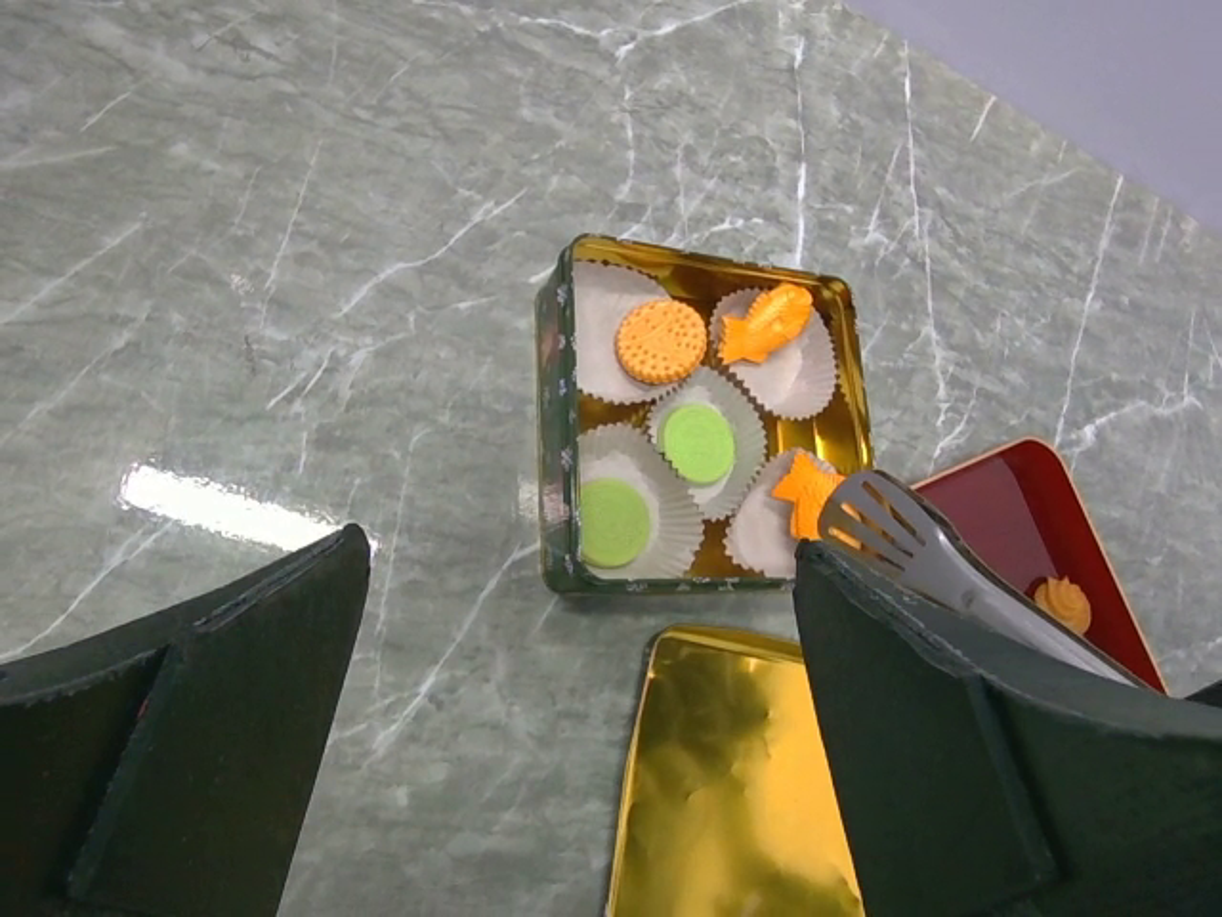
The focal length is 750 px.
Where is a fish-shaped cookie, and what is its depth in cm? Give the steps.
Pixel: (783, 310)
Edge pixels: (721, 351), (809, 298)
Size in the image = √((809 - 721)² + (351 - 298)²) = 103 px
Real size ≈ 5.7 cm
Depth = focal length · real size / size in the image = 750 · 5.7 / 103 = 41.5 cm
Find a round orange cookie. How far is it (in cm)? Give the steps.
Pixel: (663, 335)
Edge pixels: (615, 341), (705, 341)
Size in the image = 705 - 615 = 90 px
Real size ≈ 4.7 cm
Depth = focal length · real size / size in the image = 750 · 4.7 / 90 = 39.2 cm
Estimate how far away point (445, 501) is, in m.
0.359
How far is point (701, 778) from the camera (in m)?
0.370
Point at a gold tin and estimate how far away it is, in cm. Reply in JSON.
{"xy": [694, 277], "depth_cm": 41.0}
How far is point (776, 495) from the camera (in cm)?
40.1
